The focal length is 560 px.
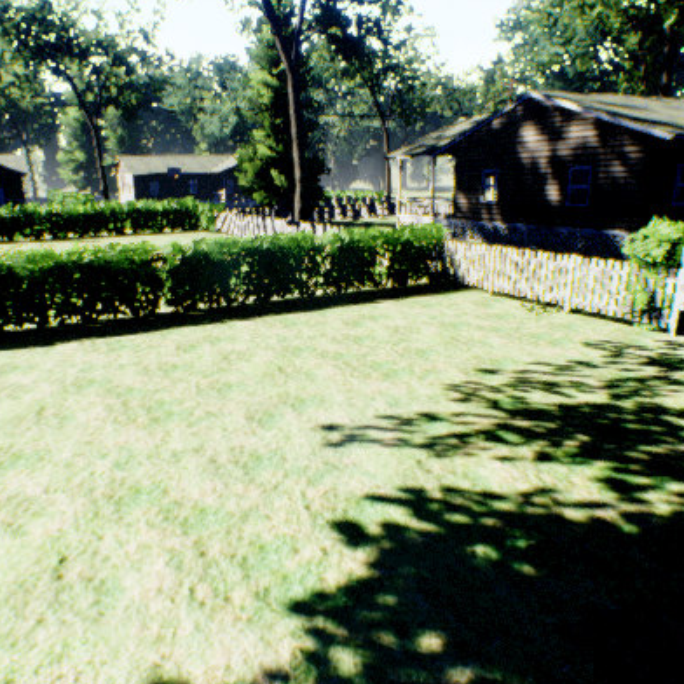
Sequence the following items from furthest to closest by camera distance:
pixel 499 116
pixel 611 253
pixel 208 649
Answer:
pixel 499 116, pixel 611 253, pixel 208 649

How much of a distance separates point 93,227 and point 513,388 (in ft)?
109

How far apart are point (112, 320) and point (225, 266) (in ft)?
10.4

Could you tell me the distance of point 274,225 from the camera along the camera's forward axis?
93.1 feet

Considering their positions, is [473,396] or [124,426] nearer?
[124,426]

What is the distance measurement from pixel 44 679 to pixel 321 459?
3731 mm

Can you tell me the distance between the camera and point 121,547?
506cm

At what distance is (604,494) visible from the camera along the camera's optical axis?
20.5ft

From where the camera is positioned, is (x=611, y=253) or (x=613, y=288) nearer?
(x=613, y=288)

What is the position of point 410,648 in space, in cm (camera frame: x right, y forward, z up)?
(48, 412, -222)

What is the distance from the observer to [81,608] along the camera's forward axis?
430 centimetres

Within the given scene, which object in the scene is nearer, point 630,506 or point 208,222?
point 630,506

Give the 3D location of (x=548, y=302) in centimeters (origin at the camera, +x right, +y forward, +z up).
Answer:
(522, 1503, 102)

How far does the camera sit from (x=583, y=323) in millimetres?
13328

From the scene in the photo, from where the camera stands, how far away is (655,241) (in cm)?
1212

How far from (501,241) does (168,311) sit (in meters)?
19.0

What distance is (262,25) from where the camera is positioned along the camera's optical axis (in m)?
38.6

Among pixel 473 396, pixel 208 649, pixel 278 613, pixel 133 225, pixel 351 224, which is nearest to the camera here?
pixel 208 649

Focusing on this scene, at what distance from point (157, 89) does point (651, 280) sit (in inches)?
2063

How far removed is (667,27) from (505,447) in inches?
1777

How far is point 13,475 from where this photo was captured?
623cm

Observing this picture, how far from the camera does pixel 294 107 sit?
2772 cm

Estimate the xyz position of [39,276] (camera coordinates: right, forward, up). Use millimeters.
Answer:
(-6839, 11907, 1475)
